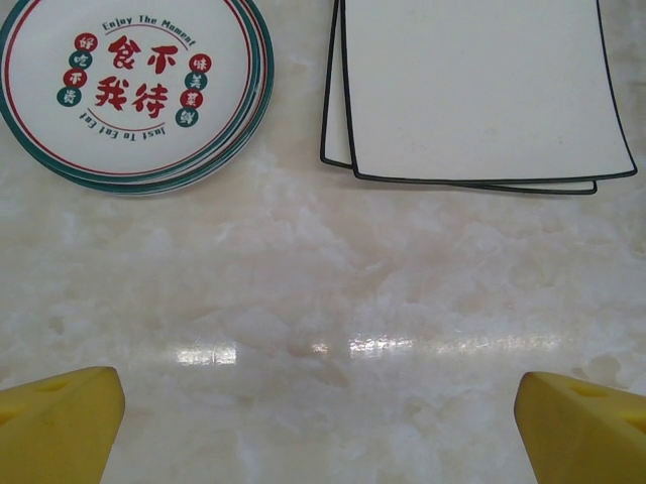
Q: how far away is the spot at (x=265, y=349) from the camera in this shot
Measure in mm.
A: Roughly 290 millimeters.
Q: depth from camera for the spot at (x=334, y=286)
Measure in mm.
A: Roughly 302 millimeters.
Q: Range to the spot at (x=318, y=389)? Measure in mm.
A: Roughly 288 millimeters.
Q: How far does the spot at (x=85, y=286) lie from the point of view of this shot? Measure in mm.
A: Roughly 290 millimeters.
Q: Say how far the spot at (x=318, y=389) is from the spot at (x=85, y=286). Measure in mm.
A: Roughly 187 millimeters.
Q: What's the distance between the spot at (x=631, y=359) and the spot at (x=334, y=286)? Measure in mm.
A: Roughly 239 millimeters.
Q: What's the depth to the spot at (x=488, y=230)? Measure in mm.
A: Roughly 317 millimeters.
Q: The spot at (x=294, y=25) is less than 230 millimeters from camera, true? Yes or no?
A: No.
